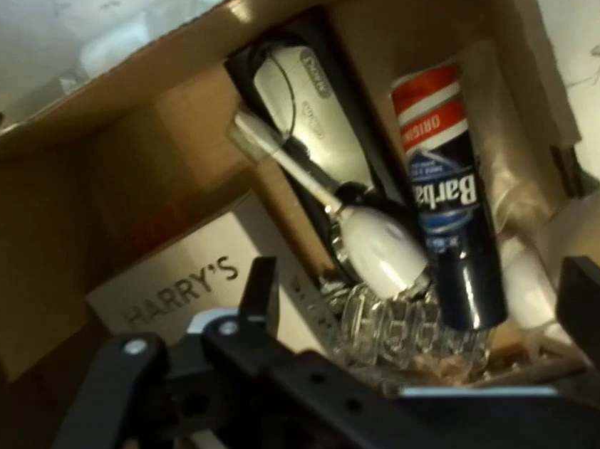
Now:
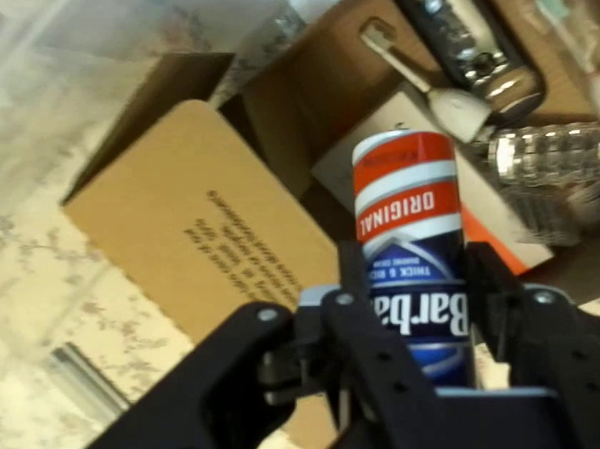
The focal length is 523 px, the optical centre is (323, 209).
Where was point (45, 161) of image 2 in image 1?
out of view
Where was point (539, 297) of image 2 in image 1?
on the gripper
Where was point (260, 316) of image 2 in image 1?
on the gripper
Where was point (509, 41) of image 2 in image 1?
[389, 172]
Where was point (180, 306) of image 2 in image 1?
out of view
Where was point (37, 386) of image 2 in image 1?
out of view
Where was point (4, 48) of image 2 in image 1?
out of view
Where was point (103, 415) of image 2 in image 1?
out of view
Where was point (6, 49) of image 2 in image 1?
out of view
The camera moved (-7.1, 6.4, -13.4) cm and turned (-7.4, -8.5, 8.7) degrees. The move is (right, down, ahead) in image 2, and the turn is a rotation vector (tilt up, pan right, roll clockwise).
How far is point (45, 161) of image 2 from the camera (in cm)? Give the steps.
Same point in image 1: out of view, so can't triangulate
Estimated depth ~ 57.1 cm
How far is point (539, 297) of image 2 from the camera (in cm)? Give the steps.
Same point in image 1: it moves with the camera, so can't triangulate
Estimated depth ~ 12.7 cm
